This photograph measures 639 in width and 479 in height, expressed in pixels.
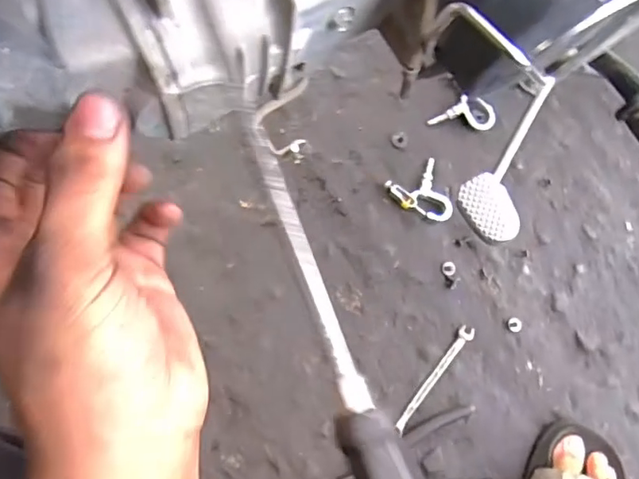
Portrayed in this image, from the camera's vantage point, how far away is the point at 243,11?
0.246 metres

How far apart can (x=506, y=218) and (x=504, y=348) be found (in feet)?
1.044

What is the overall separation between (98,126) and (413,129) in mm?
495

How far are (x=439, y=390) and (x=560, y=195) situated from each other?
0.272 meters

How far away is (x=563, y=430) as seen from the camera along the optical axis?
57.0cm

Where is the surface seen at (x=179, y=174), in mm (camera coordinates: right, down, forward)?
(-155, -72, 621)

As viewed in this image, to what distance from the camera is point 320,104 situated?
2.068ft

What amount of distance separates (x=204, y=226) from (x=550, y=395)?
425mm

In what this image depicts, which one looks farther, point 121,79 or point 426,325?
point 426,325

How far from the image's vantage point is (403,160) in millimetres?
627

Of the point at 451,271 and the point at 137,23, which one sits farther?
the point at 451,271

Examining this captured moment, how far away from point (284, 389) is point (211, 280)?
142 millimetres

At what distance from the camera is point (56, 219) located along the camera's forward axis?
172 mm

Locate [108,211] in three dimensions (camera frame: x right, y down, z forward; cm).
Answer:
(-6.7, -0.9, 18.2)

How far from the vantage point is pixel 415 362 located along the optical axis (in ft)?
1.968

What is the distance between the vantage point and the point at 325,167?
62.4cm

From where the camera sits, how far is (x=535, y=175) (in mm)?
634

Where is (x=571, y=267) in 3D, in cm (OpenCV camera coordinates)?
(29.4, 3.3, 61.9)

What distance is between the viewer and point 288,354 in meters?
0.596

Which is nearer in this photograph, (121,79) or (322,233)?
(121,79)

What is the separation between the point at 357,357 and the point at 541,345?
21.0cm
